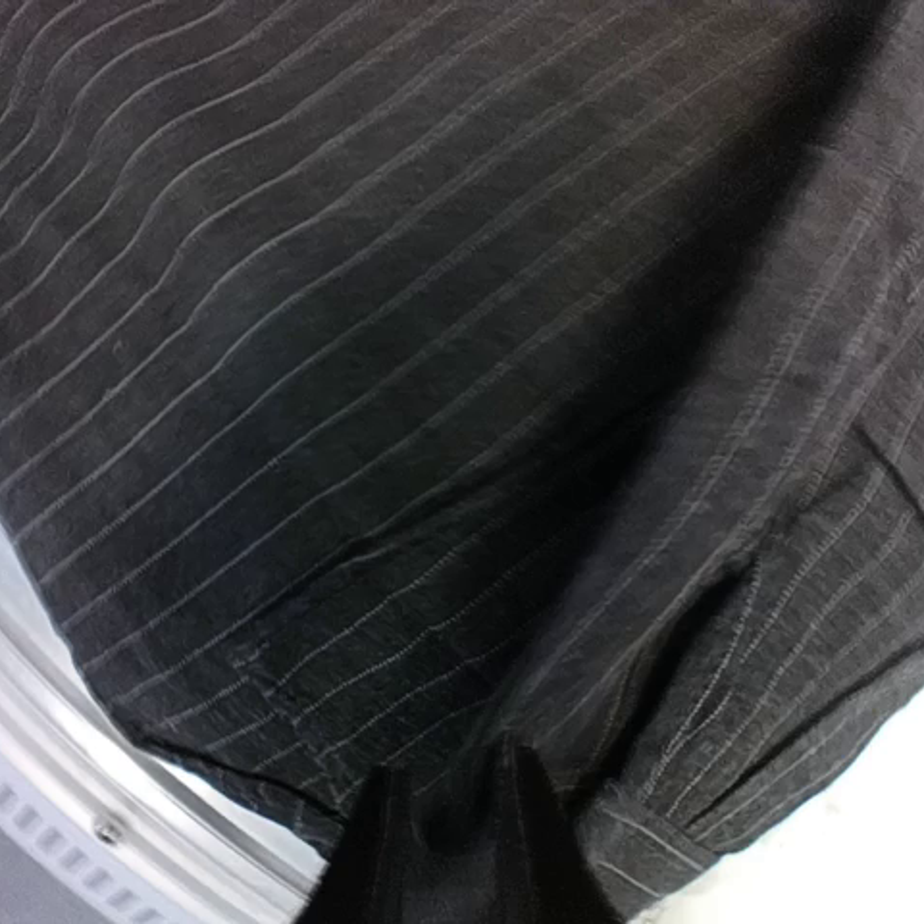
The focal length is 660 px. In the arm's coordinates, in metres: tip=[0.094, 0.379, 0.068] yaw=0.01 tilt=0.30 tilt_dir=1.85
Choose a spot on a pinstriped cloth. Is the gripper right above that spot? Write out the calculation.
Pinstriped cloth: at (455, 374)
Going straight down, the gripper lands at: (446, 662)
Error right in the picture ≈ 0.002 m
Error up in the picture ≈ 0.061 m
Picture right, in the arm's axes = (cos(yaw), sin(yaw)) = (cos(0.01), sin(0.01)) = (1.000, 0.010)
Picture up, in the arm's axes = (-sin(yaw), cos(yaw)) = (-0.010, 1.000)
Move = error right × picture right + error up × picture up = 0.002 × (1.000, 0.010) + 0.061 × (-0.010, 1.000) = (0.001, 0.061) m
Target = tip + move = (0.094, 0.379) + (0.001, 0.061) = (0.095, 0.440) m
Distance to move = √(0.001² + 0.061²) = 0.061 m
Lined up (within 0.02 m)? 0.061 ≥ 0.02, so no
